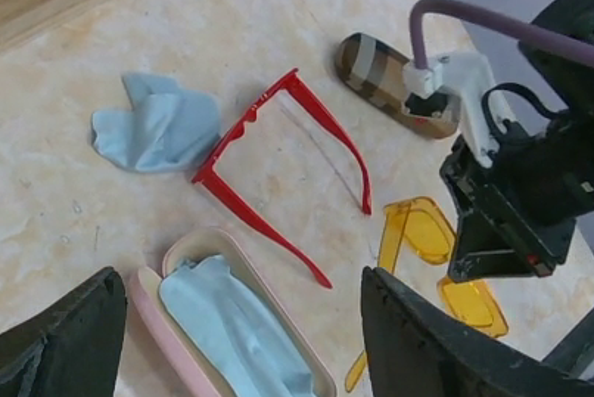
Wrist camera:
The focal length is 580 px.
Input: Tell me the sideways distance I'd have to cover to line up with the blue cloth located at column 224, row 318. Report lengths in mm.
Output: 13mm to the left
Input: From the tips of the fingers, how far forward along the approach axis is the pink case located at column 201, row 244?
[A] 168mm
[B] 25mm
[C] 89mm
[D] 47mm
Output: [A] 168mm
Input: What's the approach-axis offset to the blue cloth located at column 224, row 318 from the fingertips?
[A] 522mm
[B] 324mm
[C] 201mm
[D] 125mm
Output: [D] 125mm
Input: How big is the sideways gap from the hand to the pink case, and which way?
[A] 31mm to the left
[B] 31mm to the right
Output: [A] 31mm to the left
